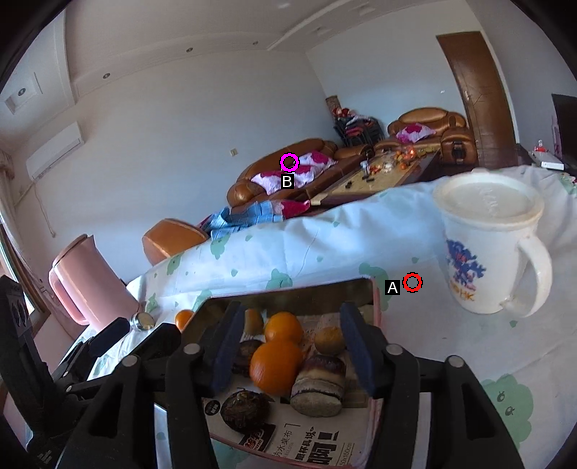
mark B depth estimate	2.9 m
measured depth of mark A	0.2 m
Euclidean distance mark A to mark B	3.0 m
